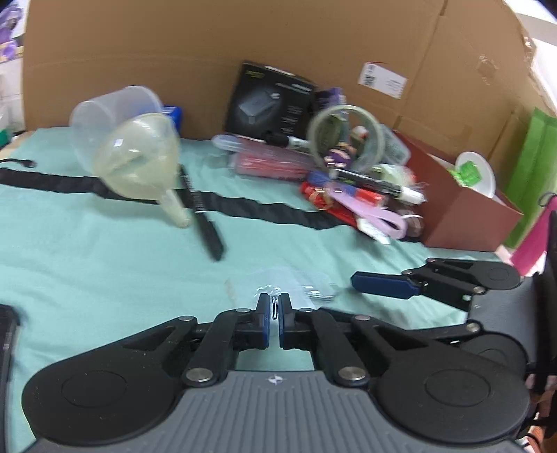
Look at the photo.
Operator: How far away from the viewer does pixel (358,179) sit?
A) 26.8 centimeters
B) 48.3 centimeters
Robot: A
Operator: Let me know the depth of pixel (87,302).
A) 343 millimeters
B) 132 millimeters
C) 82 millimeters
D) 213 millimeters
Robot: B
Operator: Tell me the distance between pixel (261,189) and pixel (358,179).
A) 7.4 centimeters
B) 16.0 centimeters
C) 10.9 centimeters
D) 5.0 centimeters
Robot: C
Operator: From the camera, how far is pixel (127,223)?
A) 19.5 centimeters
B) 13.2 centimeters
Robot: A
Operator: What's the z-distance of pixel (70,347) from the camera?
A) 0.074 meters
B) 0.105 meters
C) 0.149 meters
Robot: B
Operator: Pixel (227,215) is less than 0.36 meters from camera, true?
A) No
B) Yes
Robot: B
